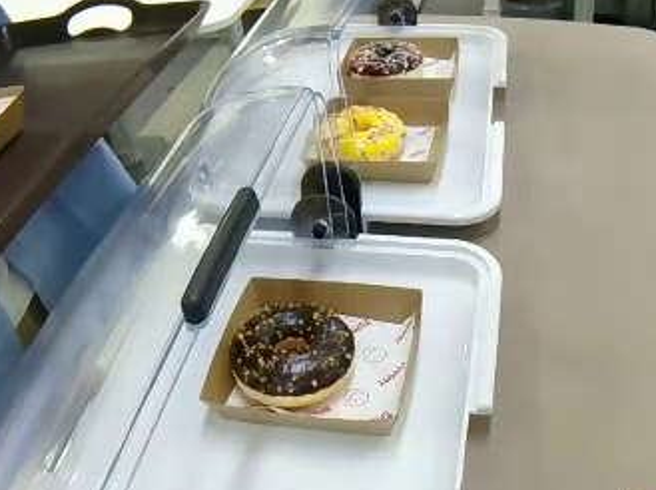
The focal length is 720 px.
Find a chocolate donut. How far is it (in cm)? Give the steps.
Position in the image: (290, 351)
Edges: (230, 356), (353, 356)
Apparent span = 353 - 230 = 123 px
True span ≈ 9.5 cm
Distance = focal length × true span / apparent span = 720 × 9.5 / 123 = 55.6 cm
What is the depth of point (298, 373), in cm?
52.5
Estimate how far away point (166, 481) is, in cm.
47.3
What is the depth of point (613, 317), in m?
0.63
